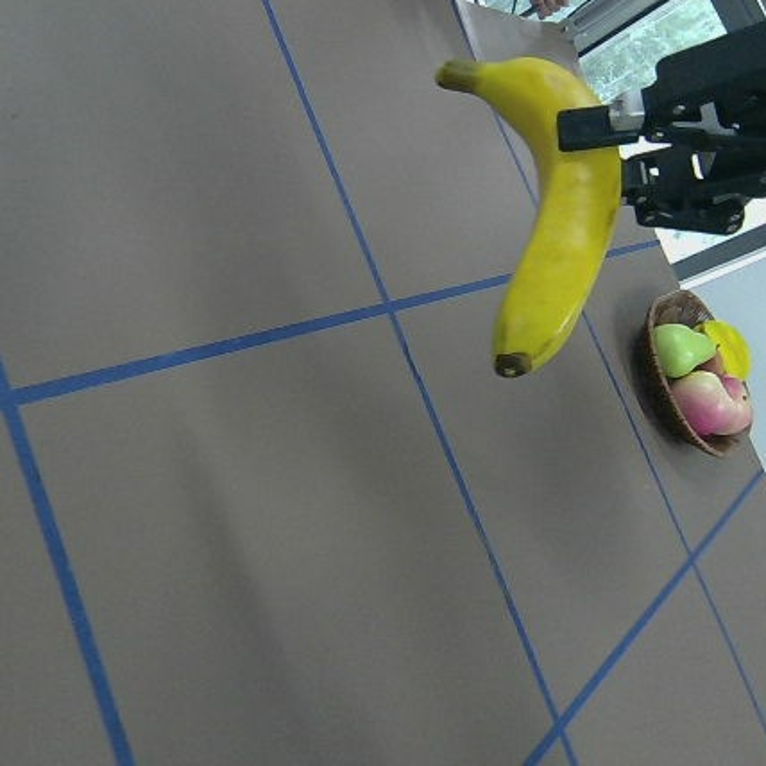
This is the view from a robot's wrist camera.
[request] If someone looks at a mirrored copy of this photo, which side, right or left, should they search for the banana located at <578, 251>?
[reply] Left
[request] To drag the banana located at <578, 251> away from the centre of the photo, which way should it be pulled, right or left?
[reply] Right
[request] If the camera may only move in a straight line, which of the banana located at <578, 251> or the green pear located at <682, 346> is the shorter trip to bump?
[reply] The banana
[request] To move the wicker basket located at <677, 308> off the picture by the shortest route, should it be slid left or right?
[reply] Right
